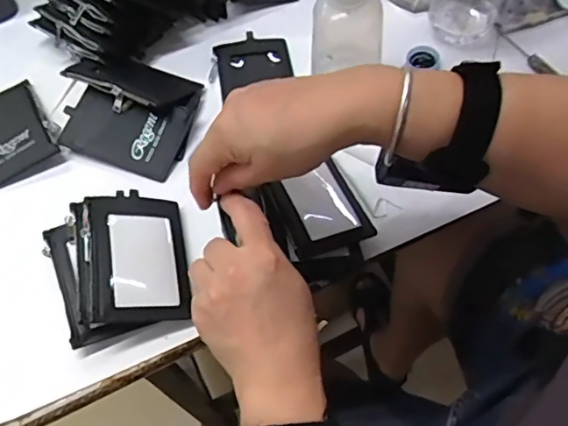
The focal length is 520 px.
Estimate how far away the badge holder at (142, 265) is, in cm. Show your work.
Endpoints: (135, 191), (135, 322)
Actual span ≈ 10.2 cm
Span in the image = 322 - 191 = 131 px
Depth = focal length × actual span / span in the image = 520 × 10.2 / 131 = 40.5 cm
